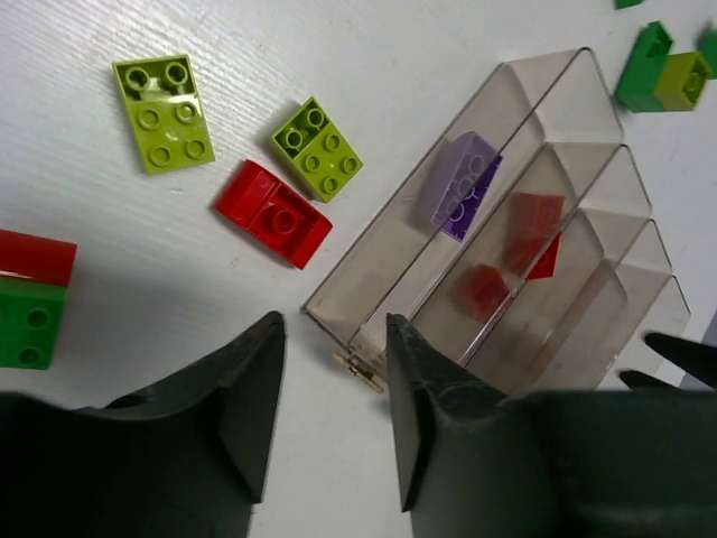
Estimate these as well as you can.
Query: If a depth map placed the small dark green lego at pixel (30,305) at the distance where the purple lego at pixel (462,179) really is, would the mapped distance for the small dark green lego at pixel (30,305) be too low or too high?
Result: Too high.
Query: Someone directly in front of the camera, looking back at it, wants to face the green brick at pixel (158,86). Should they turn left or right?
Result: Right.
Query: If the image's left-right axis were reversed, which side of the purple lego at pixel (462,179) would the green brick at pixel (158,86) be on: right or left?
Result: Right.
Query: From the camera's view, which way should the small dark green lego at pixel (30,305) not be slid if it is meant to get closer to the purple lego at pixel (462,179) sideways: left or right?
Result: Left.
